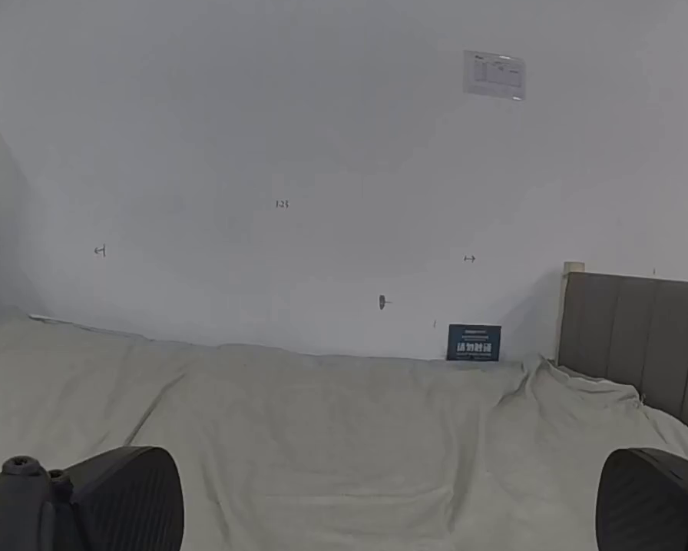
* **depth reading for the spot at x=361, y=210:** 1.35m
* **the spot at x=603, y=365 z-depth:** 0.96m
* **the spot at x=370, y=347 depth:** 1.36m
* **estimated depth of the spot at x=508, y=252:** 1.34m
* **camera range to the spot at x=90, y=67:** 1.34m
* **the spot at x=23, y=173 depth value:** 1.37m
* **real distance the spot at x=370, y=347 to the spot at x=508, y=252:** 0.54m
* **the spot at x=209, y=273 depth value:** 1.36m
